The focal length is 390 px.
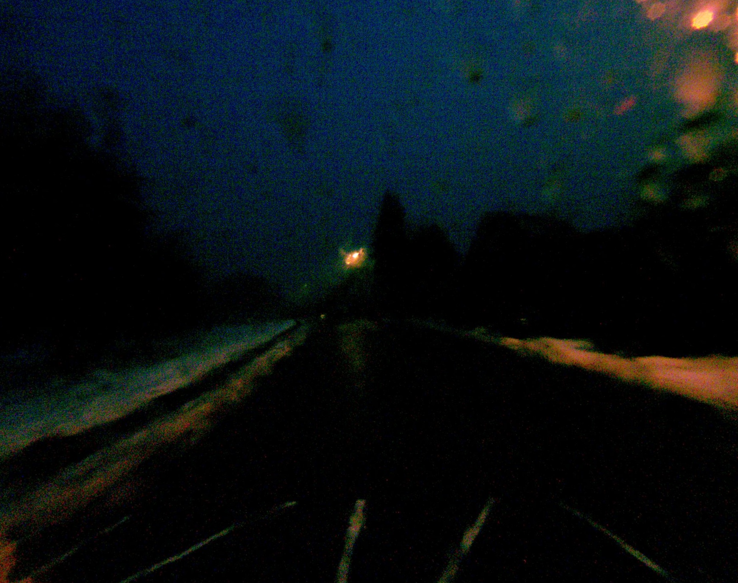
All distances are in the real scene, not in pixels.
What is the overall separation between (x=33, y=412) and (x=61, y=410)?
0.74 m

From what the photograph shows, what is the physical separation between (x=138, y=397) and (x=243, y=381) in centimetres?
190

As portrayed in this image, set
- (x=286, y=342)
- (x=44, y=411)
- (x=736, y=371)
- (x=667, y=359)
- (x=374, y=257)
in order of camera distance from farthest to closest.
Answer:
(x=374, y=257) > (x=286, y=342) > (x=667, y=359) > (x=736, y=371) > (x=44, y=411)

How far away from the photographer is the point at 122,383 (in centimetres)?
816

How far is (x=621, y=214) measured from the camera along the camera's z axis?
1.20 meters

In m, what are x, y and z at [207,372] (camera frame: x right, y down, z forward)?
(-3.82, 1.90, 8.90)

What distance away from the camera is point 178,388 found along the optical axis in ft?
24.7

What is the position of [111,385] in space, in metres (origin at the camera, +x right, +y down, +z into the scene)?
(-5.48, 2.00, 8.01)

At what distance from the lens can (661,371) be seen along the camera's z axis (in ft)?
27.1

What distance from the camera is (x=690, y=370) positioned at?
8.43 meters

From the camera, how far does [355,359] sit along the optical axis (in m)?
11.6

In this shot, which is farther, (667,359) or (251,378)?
(667,359)

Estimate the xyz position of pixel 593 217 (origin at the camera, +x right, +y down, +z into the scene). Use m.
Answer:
(0.67, -0.22, 1.20)

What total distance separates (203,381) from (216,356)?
3.01 m

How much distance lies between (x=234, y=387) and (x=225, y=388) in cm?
79

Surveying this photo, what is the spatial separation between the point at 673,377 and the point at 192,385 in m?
9.51

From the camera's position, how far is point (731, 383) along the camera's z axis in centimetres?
708

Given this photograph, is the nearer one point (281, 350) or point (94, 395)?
point (94, 395)

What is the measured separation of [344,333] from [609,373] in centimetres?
1518

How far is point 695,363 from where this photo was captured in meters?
9.68

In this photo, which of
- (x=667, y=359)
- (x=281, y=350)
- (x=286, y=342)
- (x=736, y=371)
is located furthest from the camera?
(x=286, y=342)

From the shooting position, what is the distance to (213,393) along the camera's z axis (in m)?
7.31

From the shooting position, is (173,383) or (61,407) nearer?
(61,407)
